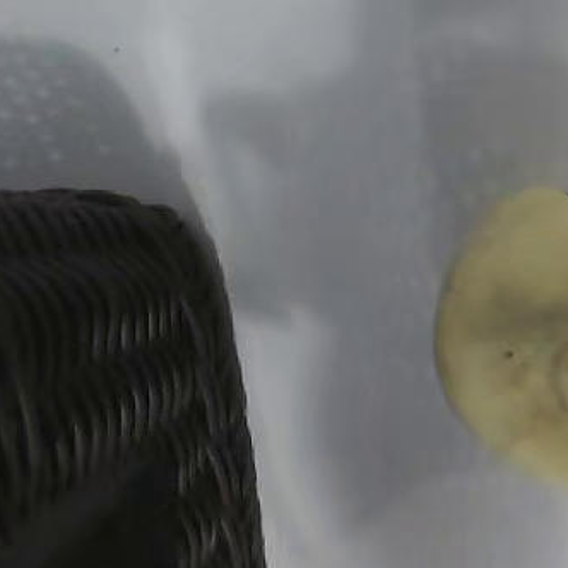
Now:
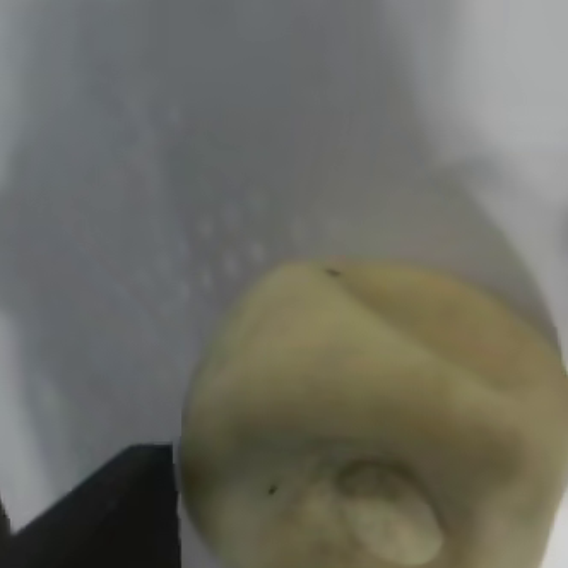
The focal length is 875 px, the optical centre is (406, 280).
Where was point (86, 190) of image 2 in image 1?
[353, 130]
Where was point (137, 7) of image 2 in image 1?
out of view
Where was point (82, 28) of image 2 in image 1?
[371, 1]
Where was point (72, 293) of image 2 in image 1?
[329, 214]
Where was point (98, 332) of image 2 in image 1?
[344, 247]
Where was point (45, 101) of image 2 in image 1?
[331, 58]
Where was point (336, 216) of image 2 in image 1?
[557, 156]
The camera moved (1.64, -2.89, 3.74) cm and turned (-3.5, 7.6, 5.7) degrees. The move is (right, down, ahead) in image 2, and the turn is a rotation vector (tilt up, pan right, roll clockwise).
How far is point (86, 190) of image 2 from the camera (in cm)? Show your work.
In image 1: (353, 130)
Lens distortion: small
Without the rotation = (353, 130) rotated by (3.5, -7.6, -5.7) degrees = (216, 83)
Disparity in x = 216 - 86 = 130 px
Pixels from centre = 216 - 406 = -190 px
Depth = (focal length * move right - pixels from centre * move ahead) / disparity = (875 * 1.64 - (-190) * 3.74) / 130 = (1435 - (-710.6)) / 130 = 2145.6 / 130 = 16.5 cm
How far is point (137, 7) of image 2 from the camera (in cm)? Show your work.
In image 1: out of view, so can't triangulate
Estimated depth: about 15.4 cm
